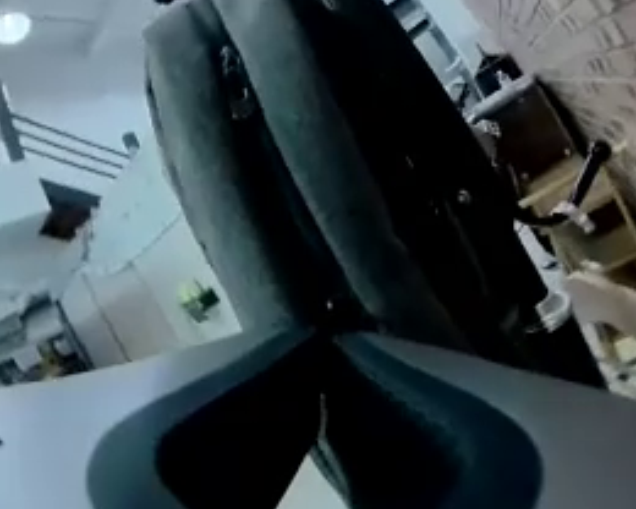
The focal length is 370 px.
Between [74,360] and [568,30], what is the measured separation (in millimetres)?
4406

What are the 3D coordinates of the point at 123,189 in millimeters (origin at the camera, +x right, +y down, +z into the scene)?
(-1095, -316, 1938)

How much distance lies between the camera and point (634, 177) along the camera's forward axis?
0.92 metres

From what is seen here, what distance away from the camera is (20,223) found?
3.15 metres

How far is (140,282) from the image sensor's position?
7.186 feet

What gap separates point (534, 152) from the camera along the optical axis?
149.5 centimetres

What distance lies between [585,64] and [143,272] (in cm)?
229.0

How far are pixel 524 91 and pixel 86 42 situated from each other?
5816mm

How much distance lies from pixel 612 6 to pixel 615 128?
63.8 centimetres

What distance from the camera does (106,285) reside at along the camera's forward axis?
250.2 cm

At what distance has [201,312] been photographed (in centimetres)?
189.2

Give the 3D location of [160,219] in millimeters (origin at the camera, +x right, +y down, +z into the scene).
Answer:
(-804, -153, 1825)

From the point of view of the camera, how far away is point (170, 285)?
2.00 meters

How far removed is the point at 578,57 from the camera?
0.73 metres

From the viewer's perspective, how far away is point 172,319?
2.12 metres

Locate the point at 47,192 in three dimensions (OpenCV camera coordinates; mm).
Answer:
(-2859, -495, 3425)
